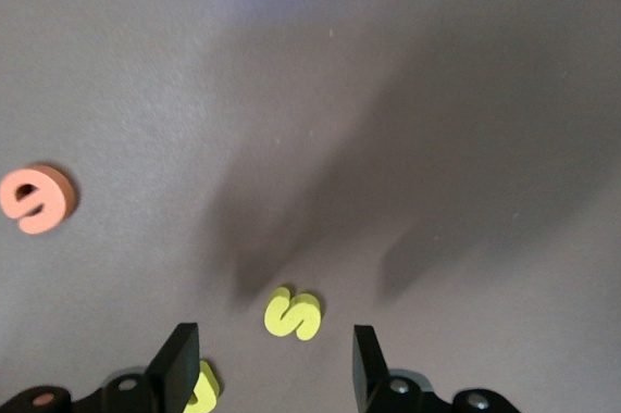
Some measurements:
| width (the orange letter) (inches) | 1 |
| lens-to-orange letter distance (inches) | 6 |
